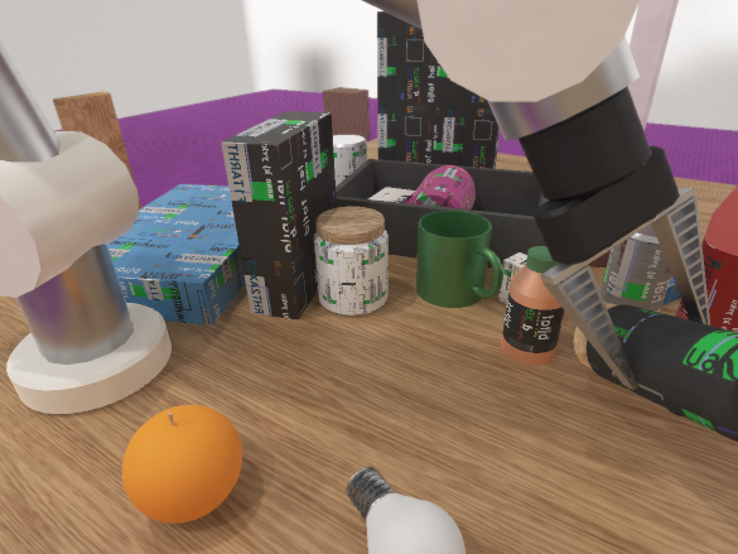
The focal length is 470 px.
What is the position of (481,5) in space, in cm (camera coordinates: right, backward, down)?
(5.3, -22.3, -12.8)

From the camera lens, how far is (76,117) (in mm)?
1476

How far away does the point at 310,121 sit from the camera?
1.711 feet

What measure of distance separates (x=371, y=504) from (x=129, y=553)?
16.1cm

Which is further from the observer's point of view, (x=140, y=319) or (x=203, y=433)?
(x=140, y=319)

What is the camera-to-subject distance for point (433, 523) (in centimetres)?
26.1

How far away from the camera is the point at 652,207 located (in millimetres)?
284

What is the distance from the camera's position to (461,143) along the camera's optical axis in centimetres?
76.3

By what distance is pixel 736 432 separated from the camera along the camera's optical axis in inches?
10.25

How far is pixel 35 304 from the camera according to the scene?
15.28 inches

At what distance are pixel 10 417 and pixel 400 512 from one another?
35.9 cm

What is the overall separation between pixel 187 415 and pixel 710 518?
36.0cm

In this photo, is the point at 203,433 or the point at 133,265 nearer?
the point at 203,433

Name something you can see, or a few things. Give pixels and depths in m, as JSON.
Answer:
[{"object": "bulb", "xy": [406, 533], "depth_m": 0.257}, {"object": "box", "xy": [280, 206], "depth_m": 0.466}, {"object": "jar", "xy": [351, 260], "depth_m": 0.495}]

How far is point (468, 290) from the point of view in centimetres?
53.8

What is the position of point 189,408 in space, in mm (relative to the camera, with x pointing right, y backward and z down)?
(-123, -326, 90)

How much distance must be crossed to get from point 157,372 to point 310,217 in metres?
0.224

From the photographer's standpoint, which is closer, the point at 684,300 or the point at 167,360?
the point at 684,300
